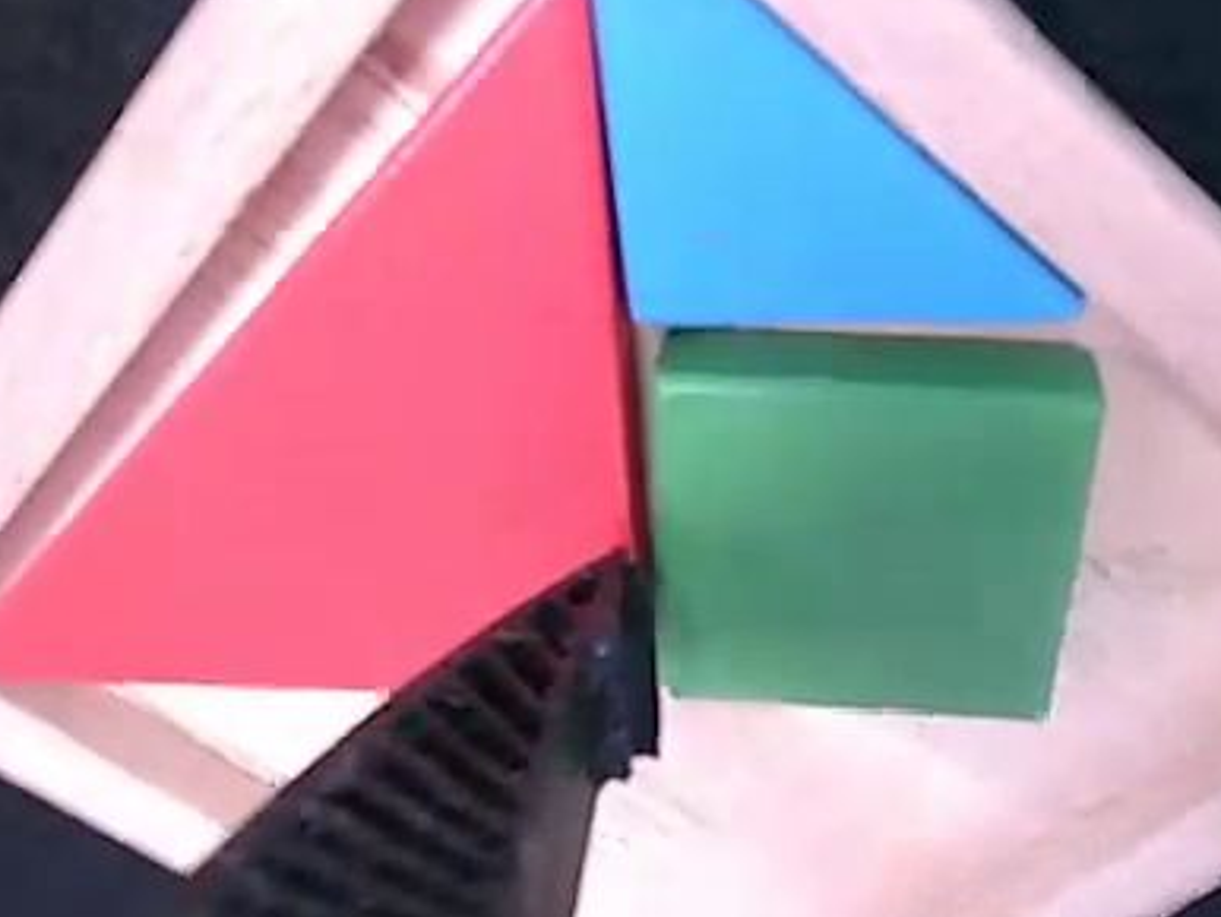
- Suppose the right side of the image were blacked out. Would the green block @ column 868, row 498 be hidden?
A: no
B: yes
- B
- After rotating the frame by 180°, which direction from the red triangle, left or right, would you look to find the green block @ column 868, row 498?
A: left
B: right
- A
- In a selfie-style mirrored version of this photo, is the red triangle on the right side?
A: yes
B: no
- A
